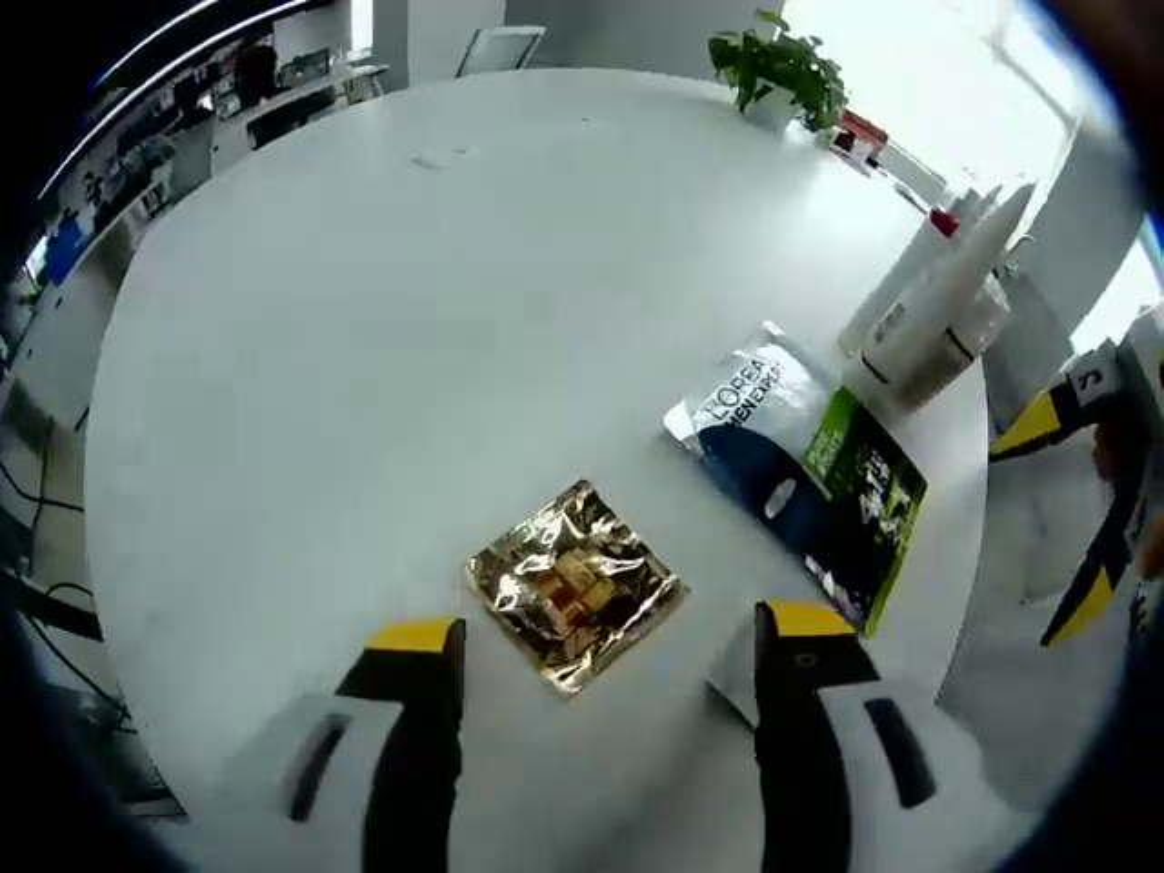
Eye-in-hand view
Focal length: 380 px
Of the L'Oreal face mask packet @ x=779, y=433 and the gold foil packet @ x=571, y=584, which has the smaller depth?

the gold foil packet

